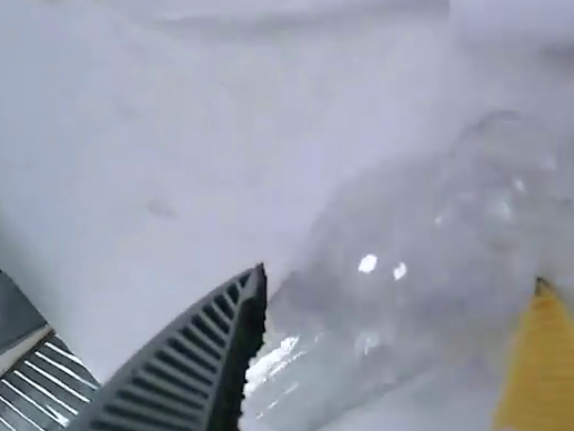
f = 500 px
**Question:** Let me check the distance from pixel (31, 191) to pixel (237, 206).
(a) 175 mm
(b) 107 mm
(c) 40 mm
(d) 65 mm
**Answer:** a

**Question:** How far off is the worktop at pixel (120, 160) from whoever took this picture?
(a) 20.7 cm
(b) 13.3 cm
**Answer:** a

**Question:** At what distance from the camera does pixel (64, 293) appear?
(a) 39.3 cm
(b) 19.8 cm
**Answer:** a

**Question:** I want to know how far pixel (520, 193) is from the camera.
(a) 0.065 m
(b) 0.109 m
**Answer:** b

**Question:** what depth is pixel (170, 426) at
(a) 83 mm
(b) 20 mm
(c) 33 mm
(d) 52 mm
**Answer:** a

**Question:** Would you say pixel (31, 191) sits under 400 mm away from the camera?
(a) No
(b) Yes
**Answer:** b

